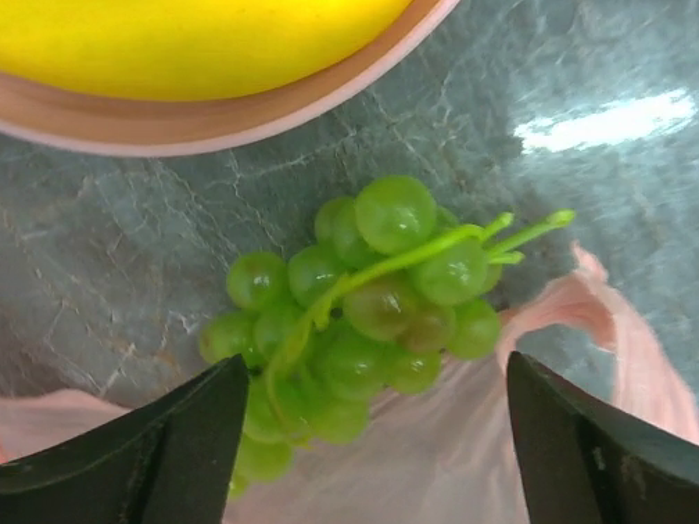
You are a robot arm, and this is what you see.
fingertip distance (the banana): 95 millimeters.
